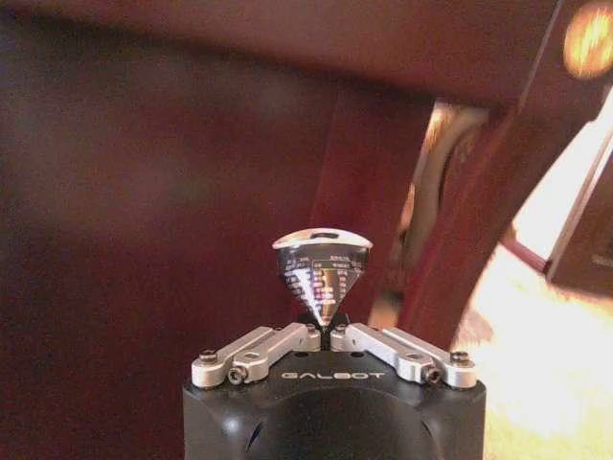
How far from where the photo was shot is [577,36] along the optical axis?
269mm
